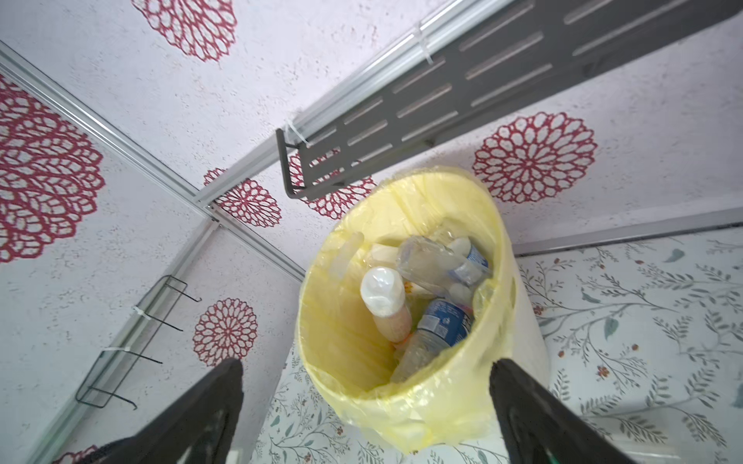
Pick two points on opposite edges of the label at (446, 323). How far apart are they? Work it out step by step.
Physical size: about 4.4 cm
Edges: (439, 337), (456, 305)
Size in the image = sqrt((456 - 439)^2 + (337 - 305)^2) = 36 px
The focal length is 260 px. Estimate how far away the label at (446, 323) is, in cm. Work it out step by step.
Distance from the camera = focal length * physical size / size in the image = 260 * 4.4 / 36 = 31.8 cm
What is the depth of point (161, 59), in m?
0.434
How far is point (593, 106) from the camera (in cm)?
34.1
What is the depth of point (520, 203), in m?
0.486
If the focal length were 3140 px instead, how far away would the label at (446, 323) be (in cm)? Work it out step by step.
Distance from the camera = focal length * physical size / size in the image = 3140 * 4.4 / 36 = 383.8 cm
